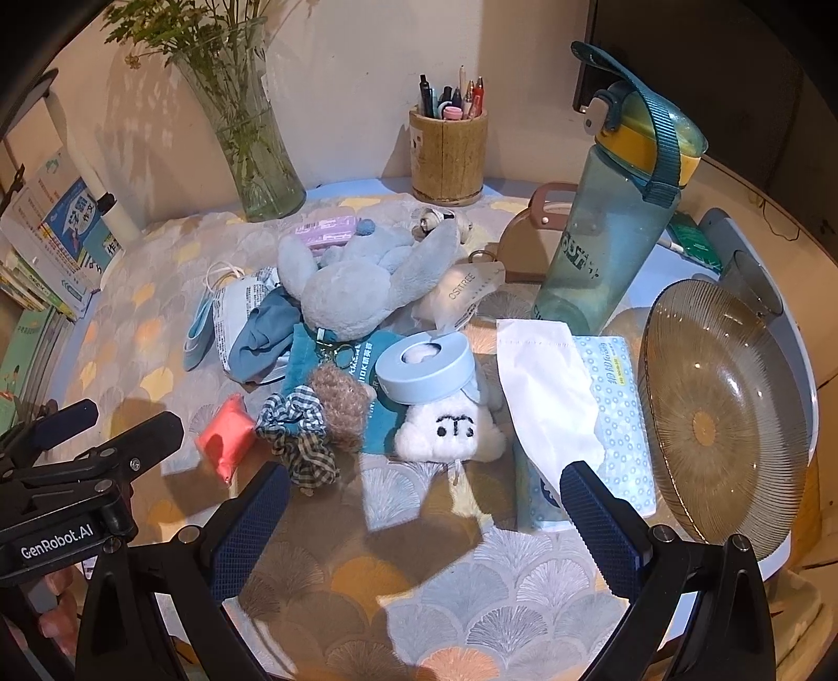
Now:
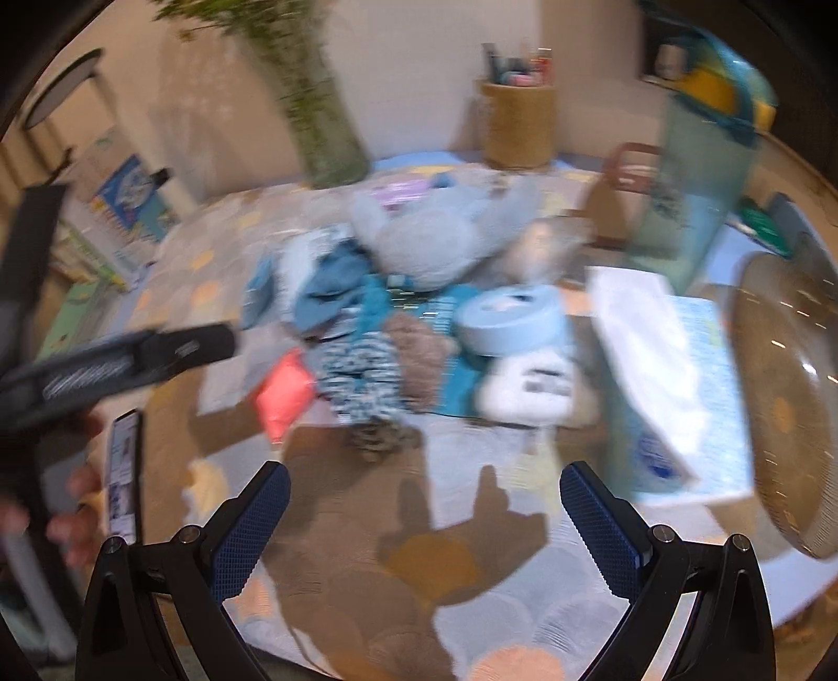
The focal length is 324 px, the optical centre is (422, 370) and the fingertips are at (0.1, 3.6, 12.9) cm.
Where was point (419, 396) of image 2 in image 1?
[345, 440]
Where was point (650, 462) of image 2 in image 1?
[549, 496]
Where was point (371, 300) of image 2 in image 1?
[300, 349]
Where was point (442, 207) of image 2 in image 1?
[364, 257]
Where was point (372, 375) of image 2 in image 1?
[303, 424]
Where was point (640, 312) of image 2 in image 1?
[542, 362]
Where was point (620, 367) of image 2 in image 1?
[517, 418]
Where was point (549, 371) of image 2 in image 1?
[456, 417]
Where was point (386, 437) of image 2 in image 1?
[319, 477]
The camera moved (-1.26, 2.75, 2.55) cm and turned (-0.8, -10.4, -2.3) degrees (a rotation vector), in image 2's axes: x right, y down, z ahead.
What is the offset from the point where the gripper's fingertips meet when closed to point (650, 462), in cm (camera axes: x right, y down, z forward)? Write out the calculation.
Match in image 1: (549, 496)
Lens distortion: large, but it has little effect on this depth
Without the rotation = (549, 496) rotated by (0.8, 10.4, 2.3) degrees = (616, 509)
Disparity in y = 509 - 462 = 47 px
Pixels from centre = 509 - 370 = 139 px
Depth = (focal length · move down - pixels from centre · move ahead) / disparity = (324 · 2.75 - 139 · 2.55) / 47 = (891 - 354.45) / 47 = 536.55 / 47 = 11.4 cm
Right of the camera ≈ 10.2 cm
Down from the camera ≈ 4.1 cm
From the fingertips = (right, down, depth) - fingertips = (10.2, 4.1, 11.4) - (0.1, 3.6, 12.9) = (10.1, 0.5, -1.5) cm
Between the fingers? no
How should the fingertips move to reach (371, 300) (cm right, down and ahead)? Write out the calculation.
Match in image 1: (300, 349)
Lens distortion: small
Without the rotation = (300, 349) rotated by (0.8, 10.4, 2.3) degrees = (364, 342)
Disparity in y = 342 - 300 = 42 px
Pixels from centre = 342 - 370 = -28 px
Depth = (focal length · move down - pixels from centre · move ahead) / disparity = (324 · 2.75 - (-28) · 2.55) / 42 = (891 - (-71.4)) / 42 = 962.4 / 42 = 22.9 cm
Right of the camera ≈ -3.7 cm
Down from the camera ≈ -5.1 cm
From the fingertips = (right, down, depth) - fingertips = (-3.7, -5.1, 22.9) - (0.1, 3.6, 12.9) = (-3.8, -8.7, 10.0) cm
Between the fingers? no
